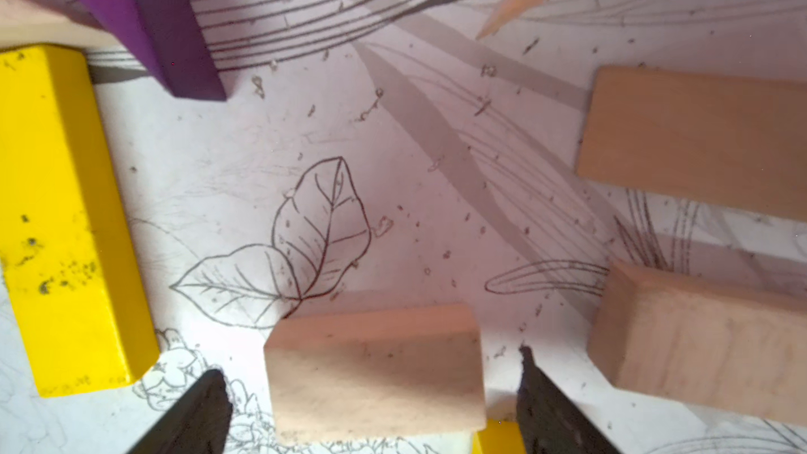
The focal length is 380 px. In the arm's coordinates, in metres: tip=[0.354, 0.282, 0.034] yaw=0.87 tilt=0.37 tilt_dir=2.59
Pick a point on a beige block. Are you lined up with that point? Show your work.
Beige block: pixel (366, 375)
Going straight down, the gripper lands at: (375, 369)
Offset right in the image: about -0.002 m
Offset up in the image: about -0.002 m
Image right, in the arm's axes = (cos(yaw), sin(yaw)) = (cos(0.87), sin(0.87)) = (0.645, 0.764)
Image up, in the arm's axes = (-sin(yaw), cos(yaw)) = (-0.764, 0.645)
Move = offset right * image right + offset up * image up = -0.002 * (0.645, 0.764) + (-0.002) * (-0.764, 0.645) = (0.000, -0.003) m
Target = tip + move = (0.354, 0.282) + (0.000, -0.003) = (0.354, 0.279) m
Distance to move = sqrt(0.000^2 + (-0.003)^2) = 0.003 m
Lined up (within 0.02 m)? 0.003 < 0.02, so yes
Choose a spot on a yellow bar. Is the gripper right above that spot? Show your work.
Yellow bar: pixel (23, 102)
Going straight down, the gripper lands at: (375, 369)
Offset right in the image: about -0.092 m
Offset up in the image: about 0.067 m
Image right, in the arm's axes = (cos(yaw), sin(yaw)) = (cos(0.87), sin(0.87)) = (0.645, 0.764)
Image up, in the arm's axes = (-sin(yaw), cos(yaw)) = (-0.764, 0.645)
Move = offset right * image right + offset up * image up = -0.092 * (0.645, 0.764) + 0.067 * (-0.764, 0.645) = (-0.111, -0.027) m
Target = tip + move = (0.354, 0.282) + (-0.111, -0.027) = (0.243, 0.255) m
Distance to move = sqrt((-0.111)^2 + (-0.027)^2) = 0.114 m
Lined up (within 0.02 m)? 0.114 >= 0.02, so no
